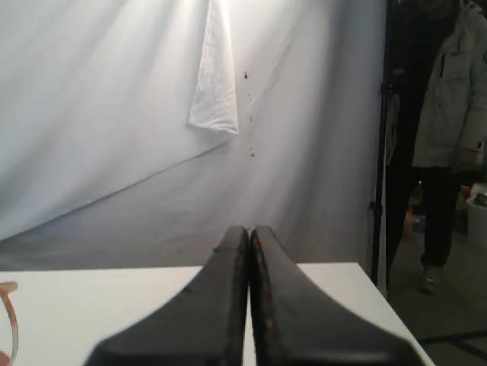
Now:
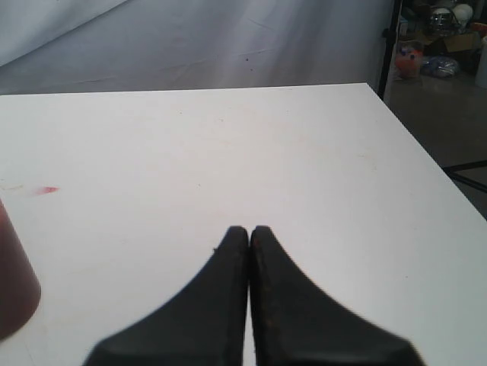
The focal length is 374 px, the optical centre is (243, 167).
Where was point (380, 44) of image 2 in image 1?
[366, 216]
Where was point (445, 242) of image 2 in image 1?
out of view
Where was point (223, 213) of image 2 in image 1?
out of view
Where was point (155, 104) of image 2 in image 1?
[158, 286]
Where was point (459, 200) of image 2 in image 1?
out of view
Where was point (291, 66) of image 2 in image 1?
[285, 234]
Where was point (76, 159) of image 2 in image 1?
[77, 351]
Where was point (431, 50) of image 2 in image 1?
[418, 211]
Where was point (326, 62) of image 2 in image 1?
[318, 230]
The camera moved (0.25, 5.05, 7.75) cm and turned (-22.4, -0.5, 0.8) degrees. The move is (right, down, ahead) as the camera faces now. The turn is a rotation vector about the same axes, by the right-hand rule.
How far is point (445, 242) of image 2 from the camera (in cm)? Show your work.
Match in image 1: out of view, so can't triangulate
Estimated depth ≈ 39.9 cm
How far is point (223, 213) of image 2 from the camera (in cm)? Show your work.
Match in image 1: out of view, so can't triangulate
Estimated depth ≈ 43.4 cm
